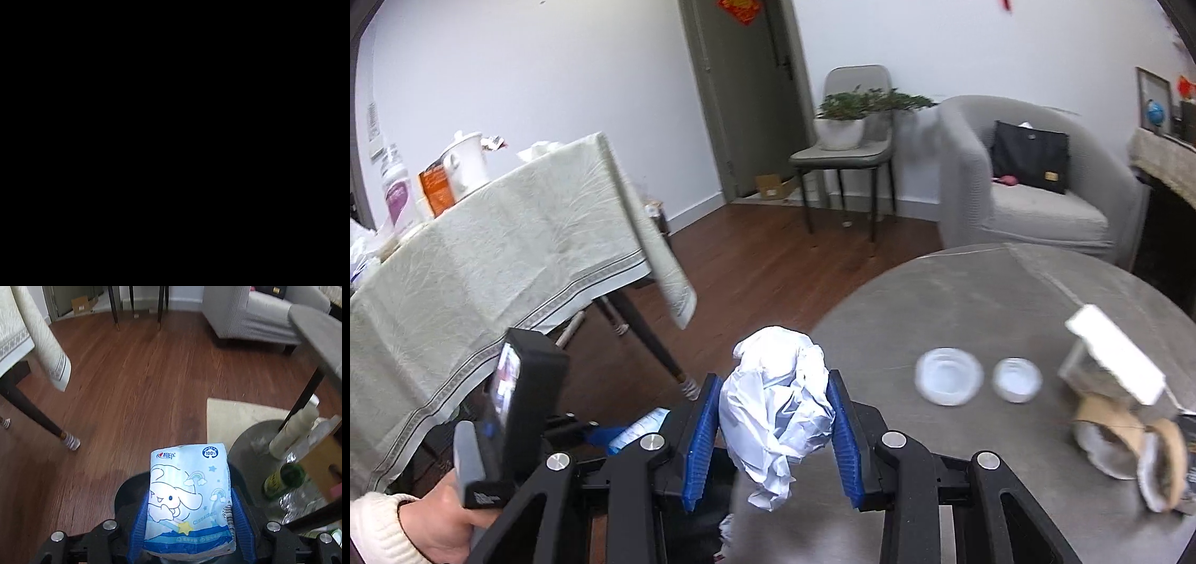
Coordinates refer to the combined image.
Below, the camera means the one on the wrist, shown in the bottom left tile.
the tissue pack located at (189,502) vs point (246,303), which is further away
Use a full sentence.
Out of the tissue pack located at (189,502) and point (246,303), the one further from the camera is point (246,303).
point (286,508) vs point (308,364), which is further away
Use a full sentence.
Out of point (286,508) and point (308,364), the one further from the camera is point (308,364).
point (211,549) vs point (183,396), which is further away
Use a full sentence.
Out of point (211,549) and point (183,396), the one further from the camera is point (183,396).
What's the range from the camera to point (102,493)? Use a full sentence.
Measured from the camera, point (102,493) is 54.9 cm away.
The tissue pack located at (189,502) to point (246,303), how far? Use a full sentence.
Point (246,303) lies at a distance from the tissue pack located at (189,502) of about 97.2 cm.
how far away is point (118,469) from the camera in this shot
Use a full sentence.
The camera is separated from point (118,469) by 60.0 cm.
